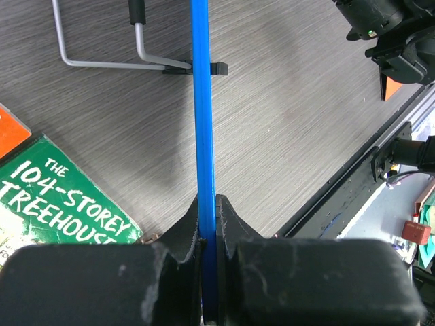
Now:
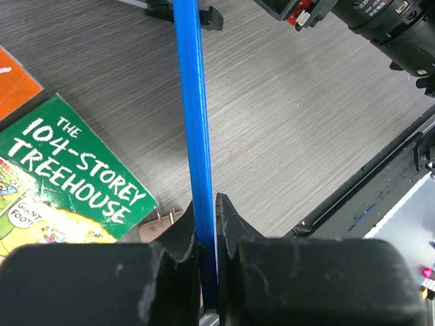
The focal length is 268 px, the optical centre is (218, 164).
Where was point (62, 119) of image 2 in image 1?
[49, 160]
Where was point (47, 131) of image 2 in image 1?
[35, 172]
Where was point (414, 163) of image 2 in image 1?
[372, 174]
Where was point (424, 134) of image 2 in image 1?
[379, 148]
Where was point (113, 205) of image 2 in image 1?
[99, 237]
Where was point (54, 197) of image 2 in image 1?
[42, 234]
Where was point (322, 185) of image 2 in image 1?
[292, 201]
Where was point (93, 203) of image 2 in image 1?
[80, 237]
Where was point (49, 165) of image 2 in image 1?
[37, 204]
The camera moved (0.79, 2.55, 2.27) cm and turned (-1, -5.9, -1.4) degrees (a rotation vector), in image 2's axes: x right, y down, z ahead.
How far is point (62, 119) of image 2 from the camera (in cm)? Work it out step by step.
In image 1: (49, 160)
Lens distortion: small
Without the rotation = (49, 160) rotated by (1, 5.9, 1.4) degrees = (85, 152)
Disparity in y = 152 − 119 = 33 px
Pixels from centre = 152 − 164 = -12 px
Depth = (focal length × move down − pixels from centre × move ahead) / disparity = (268 × 2.55 − (-12) × 2.27) / 33 = (683.4 − (-27.24)) / 33 = 710.64 / 33 = 21.5 cm
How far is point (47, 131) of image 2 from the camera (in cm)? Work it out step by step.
In image 1: (35, 172)
Lens distortion: small
Without the rotation = (35, 172) rotated by (1, 5.9, 1.4) degrees = (73, 163)
Disparity in y = 163 − 131 = 32 px
Pixels from centre = 163 − 164 = -1 px
Depth = (focal length × move down − pixels from centre × move ahead) / disparity = (268 × 2.55 − (-1) × 2.27) / 32 = (683.4 − (-2.27)) / 32 = 685.67 / 32 = 21.4 cm
